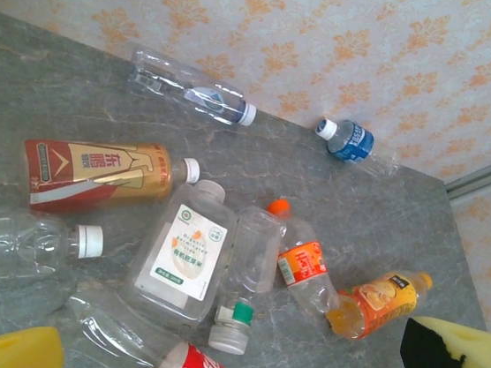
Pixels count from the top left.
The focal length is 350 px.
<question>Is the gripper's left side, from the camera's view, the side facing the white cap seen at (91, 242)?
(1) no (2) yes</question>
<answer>(2)</answer>
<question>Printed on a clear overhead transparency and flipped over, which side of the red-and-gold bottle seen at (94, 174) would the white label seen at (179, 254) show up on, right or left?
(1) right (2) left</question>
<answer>(2)</answer>
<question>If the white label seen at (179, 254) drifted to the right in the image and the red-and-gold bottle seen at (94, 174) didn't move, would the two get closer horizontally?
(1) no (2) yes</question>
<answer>(1)</answer>
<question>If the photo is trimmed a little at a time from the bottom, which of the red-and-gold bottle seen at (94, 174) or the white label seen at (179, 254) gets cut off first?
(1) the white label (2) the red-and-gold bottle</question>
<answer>(1)</answer>
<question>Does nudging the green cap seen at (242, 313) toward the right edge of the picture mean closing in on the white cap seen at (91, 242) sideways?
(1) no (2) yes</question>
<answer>(1)</answer>
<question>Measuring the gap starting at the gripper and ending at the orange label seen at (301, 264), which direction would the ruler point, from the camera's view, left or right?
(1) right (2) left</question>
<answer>(1)</answer>
